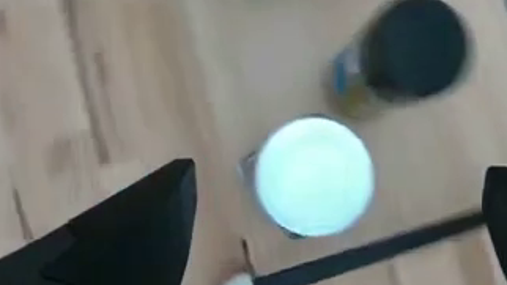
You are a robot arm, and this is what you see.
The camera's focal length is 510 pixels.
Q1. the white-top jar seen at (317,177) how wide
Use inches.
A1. 1.8 inches

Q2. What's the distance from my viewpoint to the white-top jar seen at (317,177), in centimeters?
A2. 19.3 centimeters

